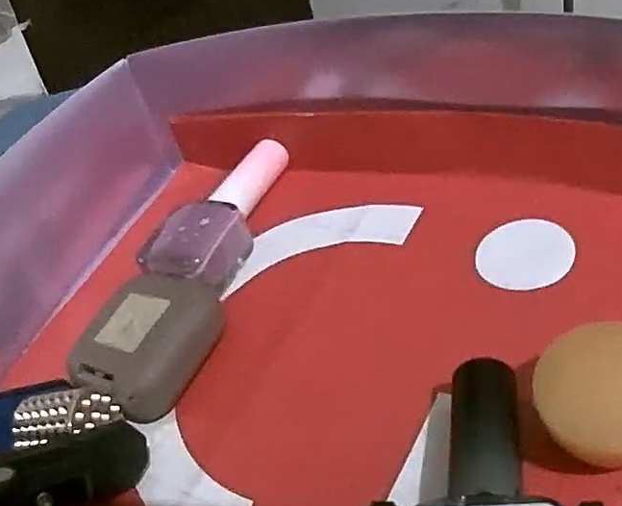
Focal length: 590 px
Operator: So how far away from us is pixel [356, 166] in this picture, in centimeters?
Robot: About 23.8 cm
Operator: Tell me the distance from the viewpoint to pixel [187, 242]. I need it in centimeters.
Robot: About 21.1 cm
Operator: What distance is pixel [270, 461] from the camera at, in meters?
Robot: About 0.154 m
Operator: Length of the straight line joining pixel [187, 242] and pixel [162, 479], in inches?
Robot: About 3.3 in
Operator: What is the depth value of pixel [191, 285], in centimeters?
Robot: About 19.5 cm
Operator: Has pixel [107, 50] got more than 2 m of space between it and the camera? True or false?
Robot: False
